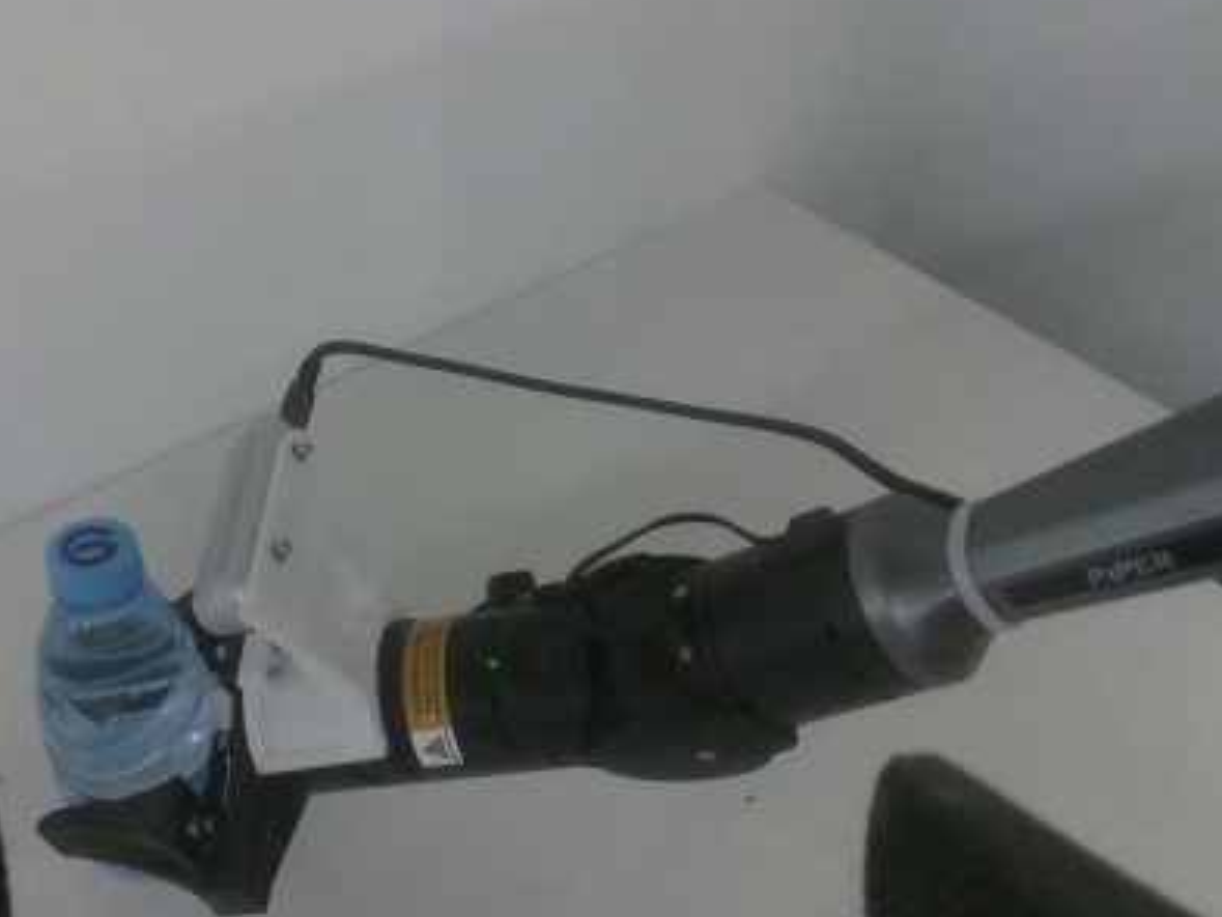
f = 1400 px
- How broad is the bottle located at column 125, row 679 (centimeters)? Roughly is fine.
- 5 cm.
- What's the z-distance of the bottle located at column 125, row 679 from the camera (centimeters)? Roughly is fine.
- 47 cm.
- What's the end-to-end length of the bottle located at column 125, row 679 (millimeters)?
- 93 mm.
